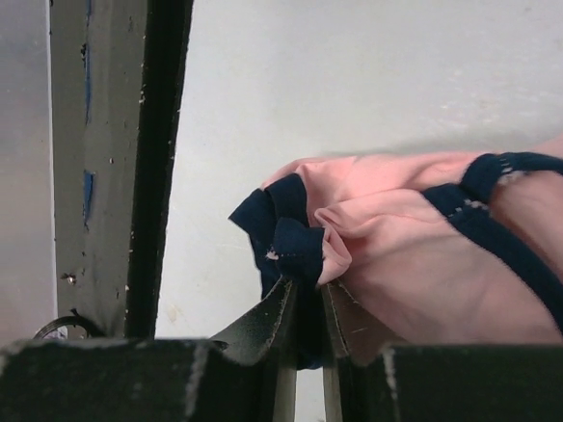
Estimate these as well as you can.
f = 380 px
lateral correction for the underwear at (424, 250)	36 mm right
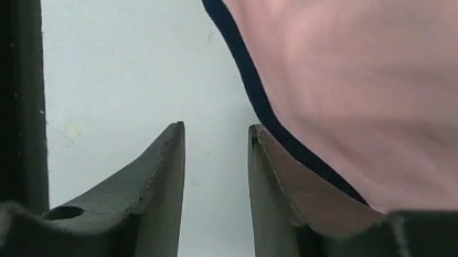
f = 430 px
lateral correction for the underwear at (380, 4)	69 mm right
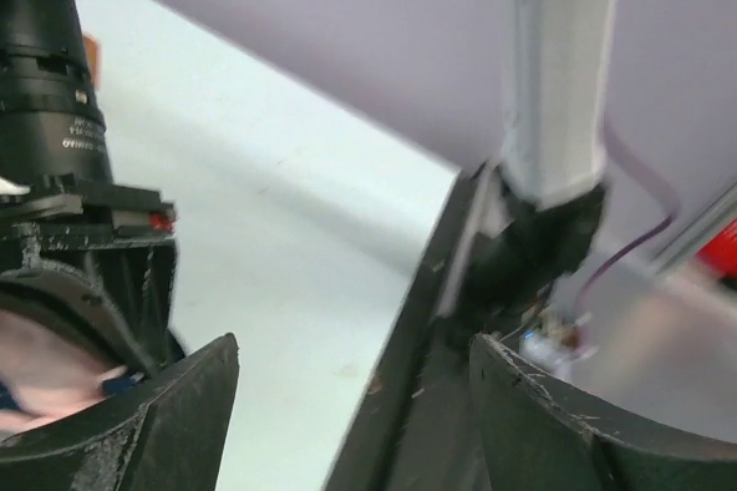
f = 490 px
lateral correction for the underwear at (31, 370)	165 mm left
